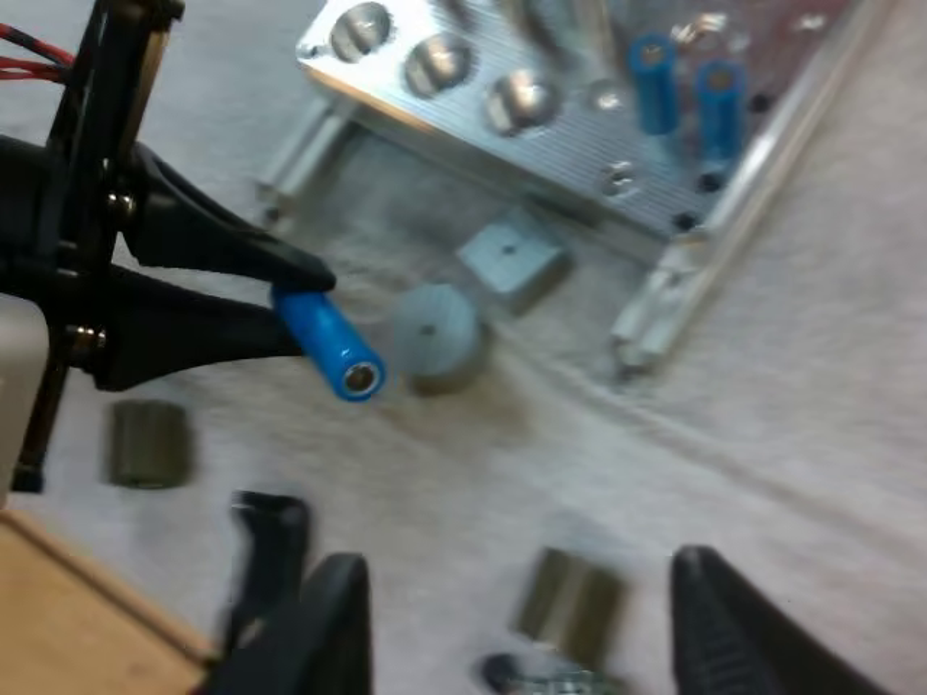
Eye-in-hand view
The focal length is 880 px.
**gripper aperture needed for the grey disc?**
4.6cm

**Which has more distance from the camera: the grey disc or the held cylinder?**
the grey disc

**Range to the fixture?**
42.1cm

